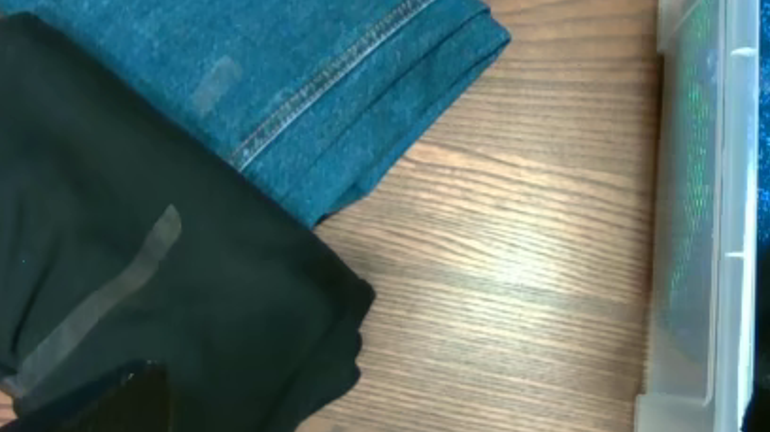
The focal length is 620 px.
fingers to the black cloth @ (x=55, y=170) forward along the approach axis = 18.8 centimetres.
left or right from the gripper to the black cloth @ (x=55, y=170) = Left.
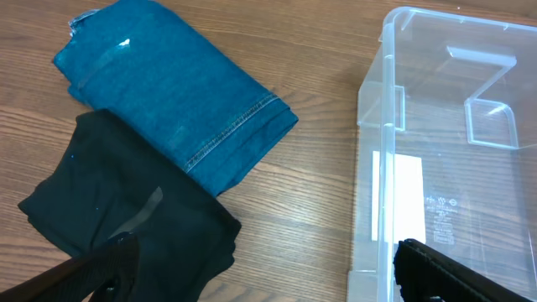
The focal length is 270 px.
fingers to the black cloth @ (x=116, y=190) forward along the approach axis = 19.2 centimetres.
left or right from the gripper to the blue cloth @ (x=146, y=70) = Left.
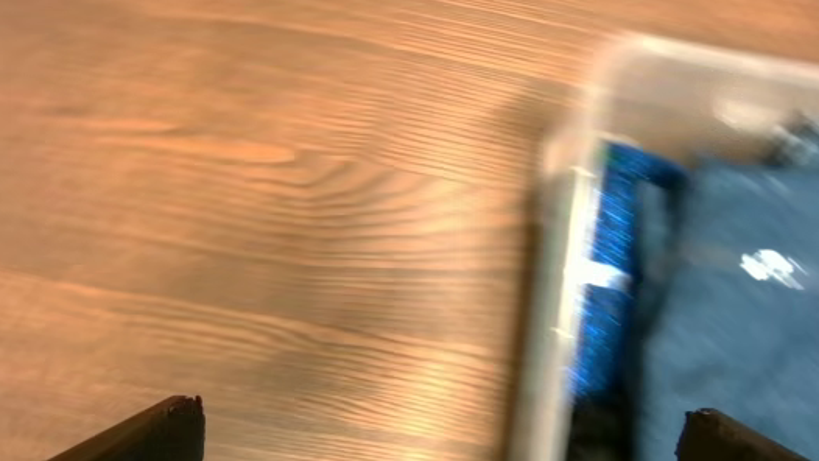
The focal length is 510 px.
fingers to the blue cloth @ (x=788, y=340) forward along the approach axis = 16.1 centimetres.
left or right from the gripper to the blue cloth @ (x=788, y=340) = Right.
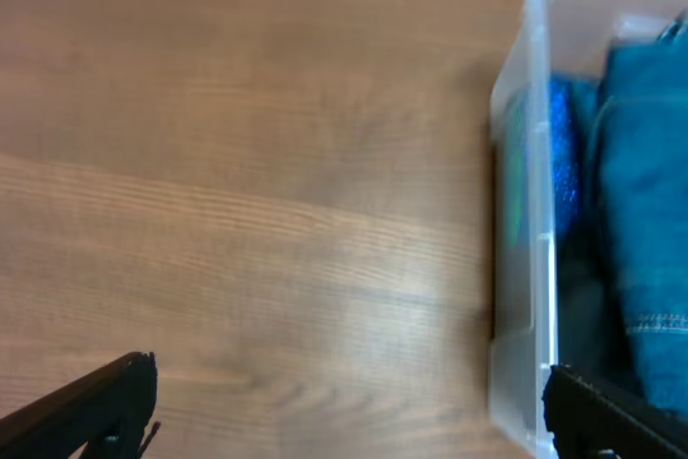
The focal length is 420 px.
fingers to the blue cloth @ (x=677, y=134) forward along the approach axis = 24.0 centimetres.
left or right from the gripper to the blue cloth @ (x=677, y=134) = Right.
